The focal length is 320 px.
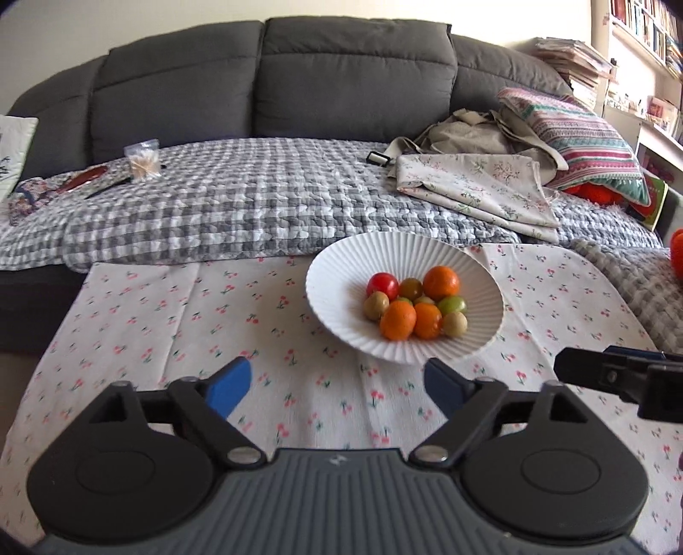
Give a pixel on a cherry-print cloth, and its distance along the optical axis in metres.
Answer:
(171,325), 0.325 metres

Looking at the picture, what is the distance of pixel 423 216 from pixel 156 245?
394 mm

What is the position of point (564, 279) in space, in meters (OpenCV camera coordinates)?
(0.344, -0.011, 0.390)

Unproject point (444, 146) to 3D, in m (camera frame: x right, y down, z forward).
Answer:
(0.249, -0.326, 0.657)

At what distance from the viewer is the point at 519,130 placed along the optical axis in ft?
2.054

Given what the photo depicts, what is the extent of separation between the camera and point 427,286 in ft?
1.117

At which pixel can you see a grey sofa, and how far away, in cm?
(265,86), 77.2 cm

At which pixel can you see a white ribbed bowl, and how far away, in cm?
[342, 273], 36.6 cm

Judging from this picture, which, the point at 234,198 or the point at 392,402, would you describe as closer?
the point at 392,402

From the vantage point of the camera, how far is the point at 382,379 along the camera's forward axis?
28.2 cm

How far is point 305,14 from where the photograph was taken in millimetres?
796

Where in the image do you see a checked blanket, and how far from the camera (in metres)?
(239,214), 0.427 metres

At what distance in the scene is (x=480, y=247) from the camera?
430mm

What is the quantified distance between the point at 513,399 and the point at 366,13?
1225 millimetres

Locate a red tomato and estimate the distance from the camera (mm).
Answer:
(382, 284), 337 mm

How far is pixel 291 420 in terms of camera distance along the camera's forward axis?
24.8cm

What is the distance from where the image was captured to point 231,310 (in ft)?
1.140

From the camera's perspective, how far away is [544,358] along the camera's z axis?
29.5cm

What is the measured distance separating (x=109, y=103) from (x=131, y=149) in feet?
1.691

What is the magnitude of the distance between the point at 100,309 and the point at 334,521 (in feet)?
1.411

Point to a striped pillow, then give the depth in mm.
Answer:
(581,141), 516 mm

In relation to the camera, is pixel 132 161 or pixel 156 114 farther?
pixel 156 114

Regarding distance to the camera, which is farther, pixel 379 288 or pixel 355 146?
pixel 355 146
